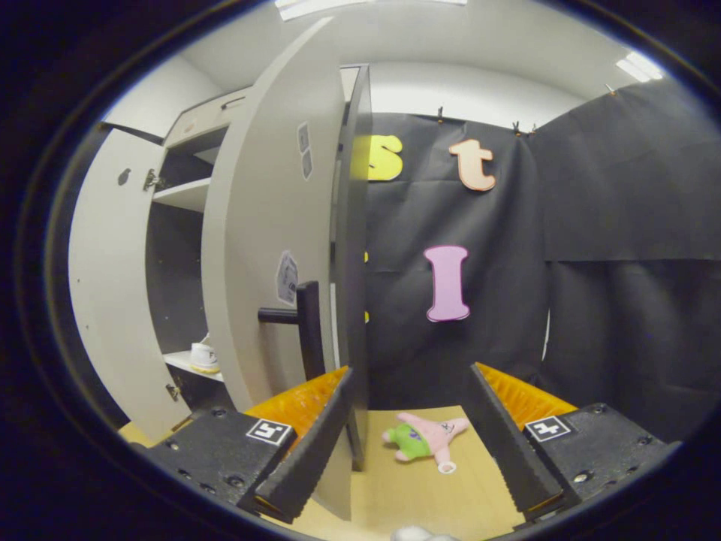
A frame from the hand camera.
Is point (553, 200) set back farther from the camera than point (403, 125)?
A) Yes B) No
B
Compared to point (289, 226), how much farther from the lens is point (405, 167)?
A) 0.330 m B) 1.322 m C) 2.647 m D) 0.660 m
D
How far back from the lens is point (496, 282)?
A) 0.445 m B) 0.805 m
B
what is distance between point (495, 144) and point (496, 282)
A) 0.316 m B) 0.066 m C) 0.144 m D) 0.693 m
D
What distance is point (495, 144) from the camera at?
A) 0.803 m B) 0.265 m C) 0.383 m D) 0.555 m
A
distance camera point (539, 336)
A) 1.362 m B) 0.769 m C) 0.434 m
B
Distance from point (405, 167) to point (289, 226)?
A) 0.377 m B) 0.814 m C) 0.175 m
B
